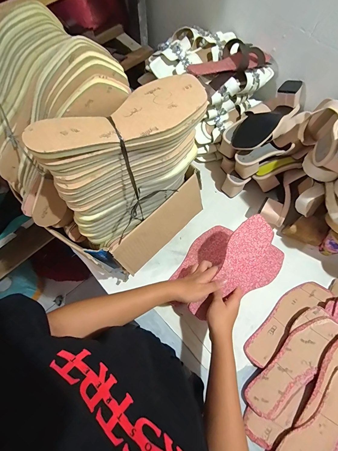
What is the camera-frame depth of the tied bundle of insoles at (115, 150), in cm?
38.7
